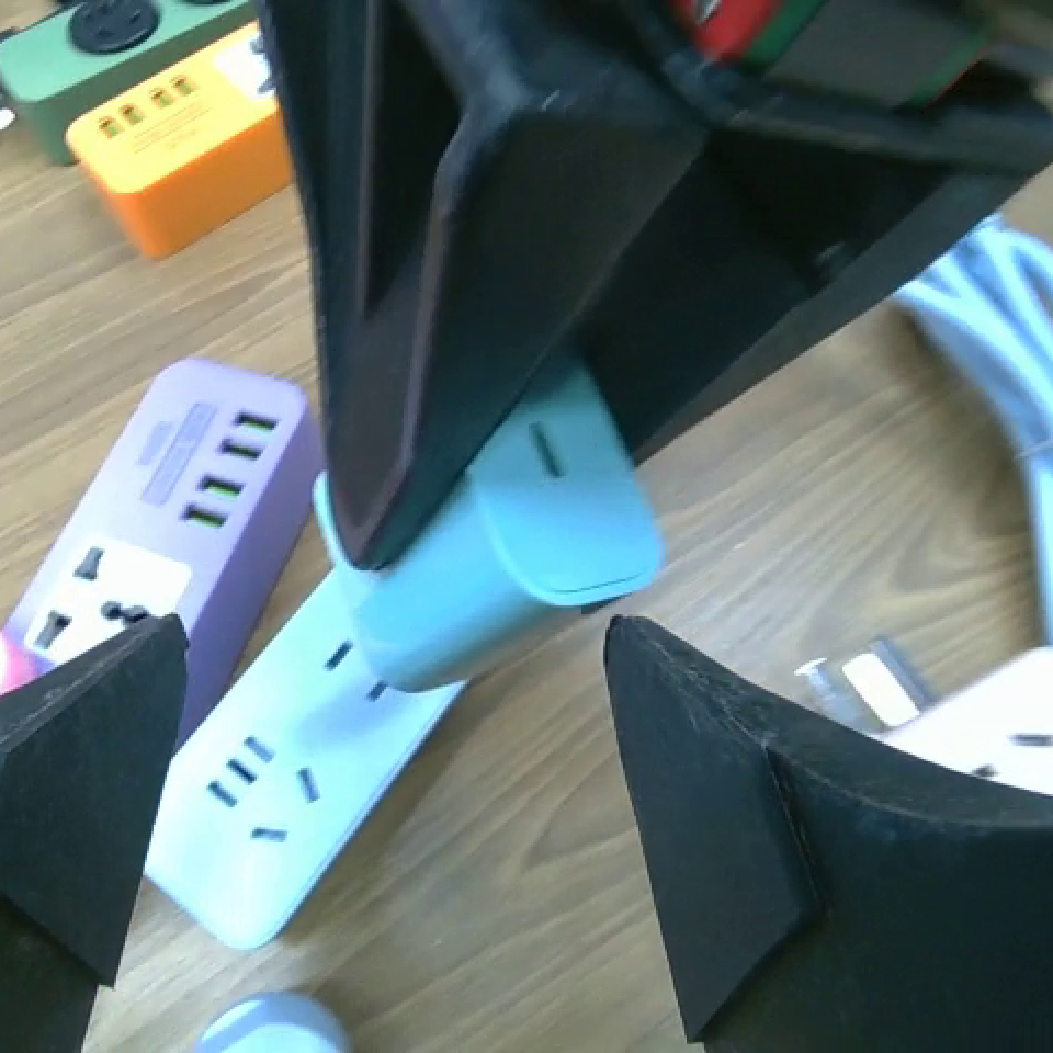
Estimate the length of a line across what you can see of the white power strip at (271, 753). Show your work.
True span ≈ 4.3 cm
Edges: (216, 709), (358, 823)
Span in pixels = √((358 − 216)² + (823 − 709)²) = 182 px
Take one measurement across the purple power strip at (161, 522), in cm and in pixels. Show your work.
True span ≈ 5.6 cm
Edges: (90, 485), (272, 582)
Span in pixels = √((272 − 90)² + (582 − 485)²) = 206 px
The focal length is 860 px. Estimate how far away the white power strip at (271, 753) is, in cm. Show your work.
Depth = focal length × true span / span in pixels = 860 × 4.3 / 182 = 20.3 cm
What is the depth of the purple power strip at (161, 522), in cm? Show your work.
Depth = focal length × true span / span in pixels = 860 × 5.6 / 206 = 23.4 cm
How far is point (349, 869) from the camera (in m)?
0.215
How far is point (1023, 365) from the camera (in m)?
0.223
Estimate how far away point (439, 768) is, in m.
0.224
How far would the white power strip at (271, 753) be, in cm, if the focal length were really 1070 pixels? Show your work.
Depth = focal length × true span / span in pixels = 1070 × 4.3 / 182 = 25.3 cm
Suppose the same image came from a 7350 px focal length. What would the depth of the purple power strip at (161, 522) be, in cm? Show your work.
Depth = focal length × true span / span in pixels = 7350 × 5.6 / 206 = 199.8 cm
